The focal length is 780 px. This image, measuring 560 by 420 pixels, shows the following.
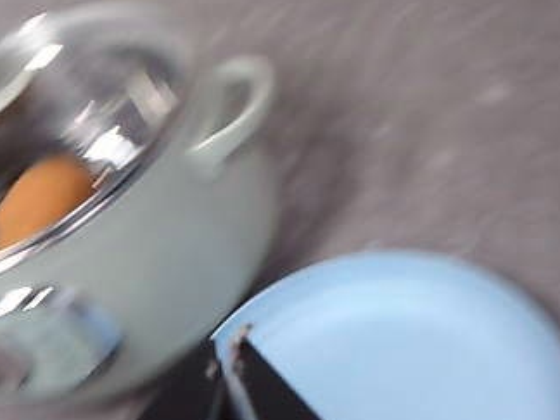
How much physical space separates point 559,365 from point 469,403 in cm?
4.4

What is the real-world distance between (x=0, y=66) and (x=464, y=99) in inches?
11.58

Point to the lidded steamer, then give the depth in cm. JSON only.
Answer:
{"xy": [92, 263], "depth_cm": 37.1}

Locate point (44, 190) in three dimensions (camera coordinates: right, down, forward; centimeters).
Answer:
(-13.7, -1.1, 44.5)

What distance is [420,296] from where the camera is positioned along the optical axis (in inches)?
16.46

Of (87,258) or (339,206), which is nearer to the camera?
(87,258)

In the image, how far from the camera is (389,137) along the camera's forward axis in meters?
0.528

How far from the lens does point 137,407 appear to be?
445mm

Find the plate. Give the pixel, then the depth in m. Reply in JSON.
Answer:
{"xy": [422, 393], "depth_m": 0.385}

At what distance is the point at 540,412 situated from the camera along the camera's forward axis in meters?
0.356

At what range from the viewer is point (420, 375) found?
0.391 m

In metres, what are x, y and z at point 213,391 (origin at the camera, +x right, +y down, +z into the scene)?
(-0.009, 0.025, 0.108)

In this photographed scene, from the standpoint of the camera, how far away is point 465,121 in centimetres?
51.1

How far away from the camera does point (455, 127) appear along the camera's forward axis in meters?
0.510

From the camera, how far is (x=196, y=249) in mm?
405

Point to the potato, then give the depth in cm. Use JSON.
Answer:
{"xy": [42, 203], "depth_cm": 44.0}

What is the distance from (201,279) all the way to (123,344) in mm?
53

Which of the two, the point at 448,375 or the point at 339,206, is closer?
the point at 448,375

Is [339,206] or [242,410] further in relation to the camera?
[339,206]

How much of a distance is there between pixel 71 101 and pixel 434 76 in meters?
0.253
